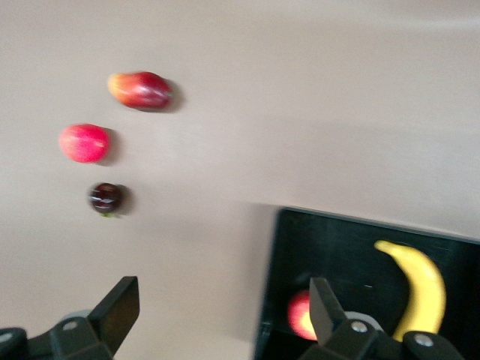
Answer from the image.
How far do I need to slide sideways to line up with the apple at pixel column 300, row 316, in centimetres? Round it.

right: 10

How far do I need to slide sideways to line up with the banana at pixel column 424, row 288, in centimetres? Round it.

right: 28

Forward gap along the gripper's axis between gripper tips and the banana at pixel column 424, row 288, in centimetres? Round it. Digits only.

25

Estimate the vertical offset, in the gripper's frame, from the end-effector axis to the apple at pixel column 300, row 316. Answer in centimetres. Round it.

down: 16

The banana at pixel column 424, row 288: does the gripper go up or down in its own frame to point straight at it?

down

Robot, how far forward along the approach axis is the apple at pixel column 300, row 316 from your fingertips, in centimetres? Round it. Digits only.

26

